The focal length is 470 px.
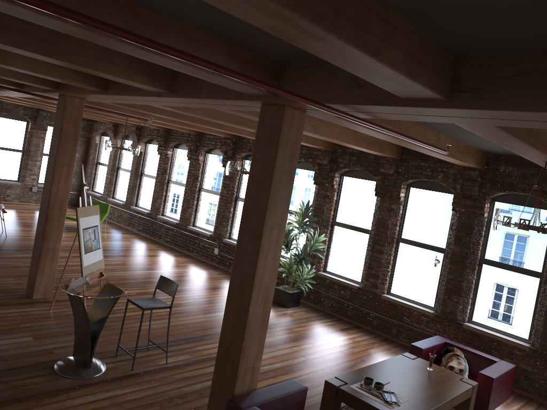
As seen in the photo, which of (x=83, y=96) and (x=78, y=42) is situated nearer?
(x=78, y=42)

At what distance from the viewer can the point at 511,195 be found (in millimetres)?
7313

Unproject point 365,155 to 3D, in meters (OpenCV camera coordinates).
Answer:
(1.73, -0.52, 8.94)

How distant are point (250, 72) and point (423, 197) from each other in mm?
5570

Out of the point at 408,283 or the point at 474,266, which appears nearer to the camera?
the point at 474,266

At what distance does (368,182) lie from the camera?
9.11m

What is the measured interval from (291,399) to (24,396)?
253 cm

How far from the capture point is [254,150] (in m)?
4.16

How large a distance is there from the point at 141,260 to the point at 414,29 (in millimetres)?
9379

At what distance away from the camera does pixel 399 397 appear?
4630mm

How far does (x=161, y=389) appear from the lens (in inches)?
200

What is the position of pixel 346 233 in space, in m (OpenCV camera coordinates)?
(1.44, 0.99, 9.29)

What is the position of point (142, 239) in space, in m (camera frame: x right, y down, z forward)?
(-3.62, 1.57, 13.11)

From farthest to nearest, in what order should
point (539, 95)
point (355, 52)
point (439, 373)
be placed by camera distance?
point (439, 373) > point (539, 95) > point (355, 52)

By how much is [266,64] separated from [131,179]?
11753 mm

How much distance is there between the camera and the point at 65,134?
704cm

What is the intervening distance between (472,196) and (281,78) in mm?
4858

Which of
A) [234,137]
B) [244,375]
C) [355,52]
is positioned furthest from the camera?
[234,137]

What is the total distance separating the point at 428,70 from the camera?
8.61 feet

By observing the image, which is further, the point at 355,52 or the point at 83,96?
the point at 83,96

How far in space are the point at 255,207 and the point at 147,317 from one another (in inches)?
157

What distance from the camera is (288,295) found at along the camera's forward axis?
8958 millimetres

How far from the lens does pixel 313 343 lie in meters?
7.35
